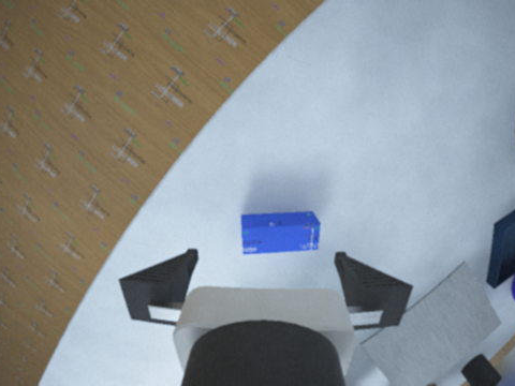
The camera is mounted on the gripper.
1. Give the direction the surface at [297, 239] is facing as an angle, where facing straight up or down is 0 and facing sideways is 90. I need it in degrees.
Roughly 0 deg.
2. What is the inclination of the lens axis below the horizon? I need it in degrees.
Roughly 70 deg.
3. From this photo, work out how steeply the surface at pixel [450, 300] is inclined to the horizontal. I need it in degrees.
Roughly 33 deg.
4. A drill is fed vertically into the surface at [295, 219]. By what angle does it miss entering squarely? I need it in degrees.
Roughly 89 deg.
